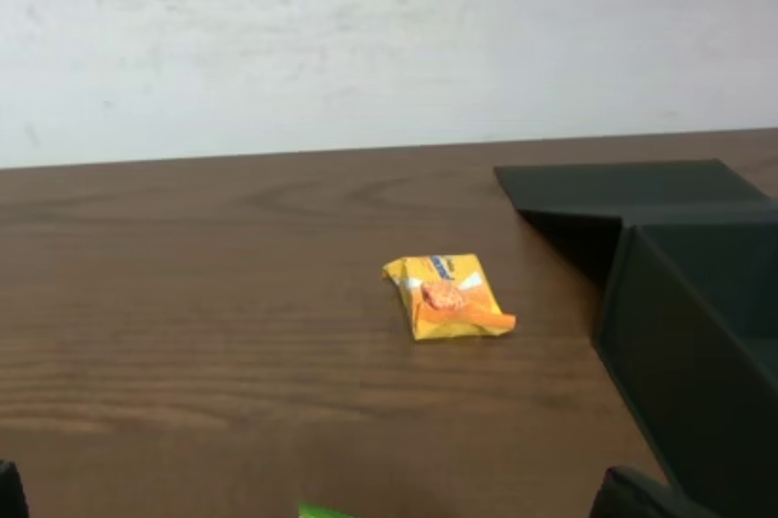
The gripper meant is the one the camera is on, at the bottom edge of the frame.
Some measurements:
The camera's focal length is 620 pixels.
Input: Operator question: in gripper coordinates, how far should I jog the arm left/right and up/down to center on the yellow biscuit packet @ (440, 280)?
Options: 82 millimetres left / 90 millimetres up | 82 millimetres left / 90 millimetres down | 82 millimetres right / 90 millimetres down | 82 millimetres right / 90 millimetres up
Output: 82 millimetres right / 90 millimetres down
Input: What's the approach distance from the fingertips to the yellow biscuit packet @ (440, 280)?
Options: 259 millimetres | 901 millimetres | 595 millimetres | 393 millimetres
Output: 259 millimetres
